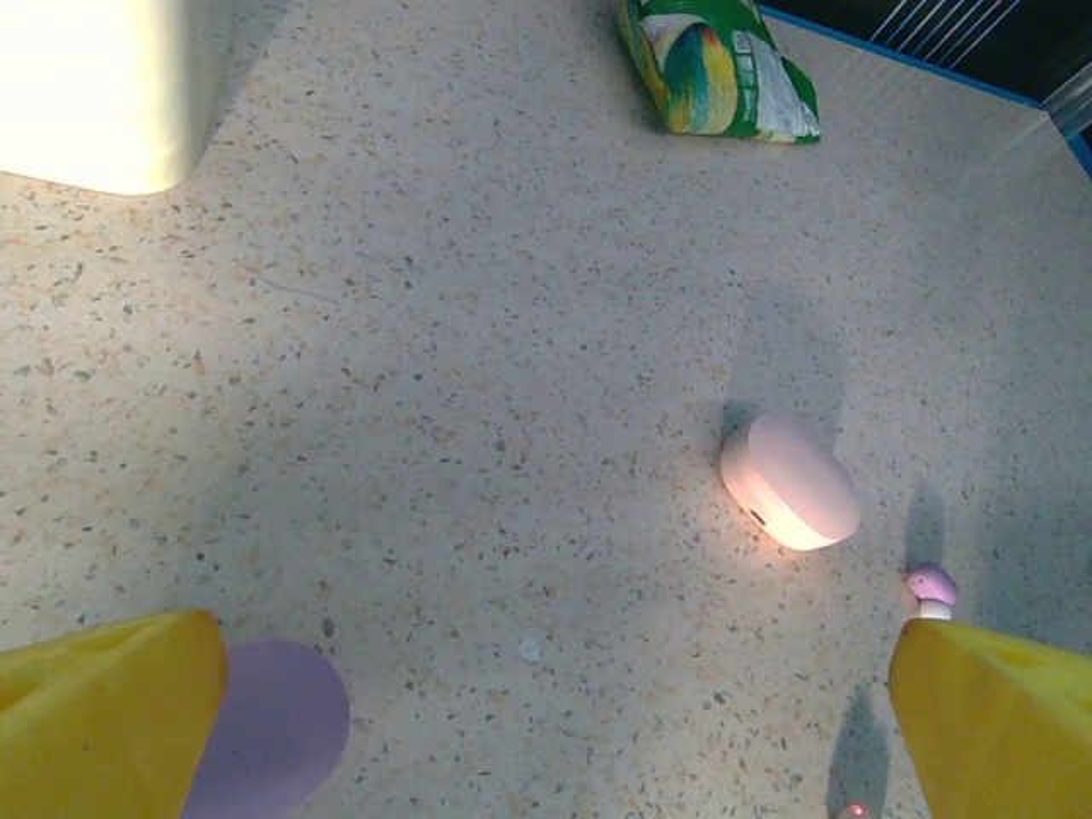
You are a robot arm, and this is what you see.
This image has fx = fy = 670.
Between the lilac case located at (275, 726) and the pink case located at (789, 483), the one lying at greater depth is the pink case.
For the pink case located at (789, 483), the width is 57 mm.
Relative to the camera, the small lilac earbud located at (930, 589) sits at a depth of 283 mm.
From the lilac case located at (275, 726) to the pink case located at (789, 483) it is 193 mm.
